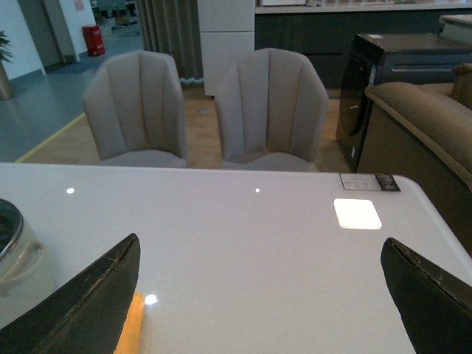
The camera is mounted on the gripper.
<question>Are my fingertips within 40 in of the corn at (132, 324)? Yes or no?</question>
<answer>Yes</answer>
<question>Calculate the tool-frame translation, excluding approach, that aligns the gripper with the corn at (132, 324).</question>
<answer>5.9 in to the left, 11.9 in down</answer>
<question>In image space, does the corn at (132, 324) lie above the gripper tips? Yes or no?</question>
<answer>No</answer>
